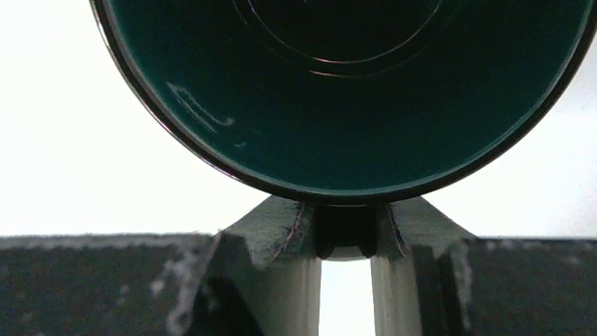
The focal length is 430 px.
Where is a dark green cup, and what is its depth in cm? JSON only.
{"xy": [349, 10], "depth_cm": 15.2}
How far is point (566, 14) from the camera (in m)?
0.099
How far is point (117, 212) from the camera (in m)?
0.212
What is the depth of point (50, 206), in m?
0.206
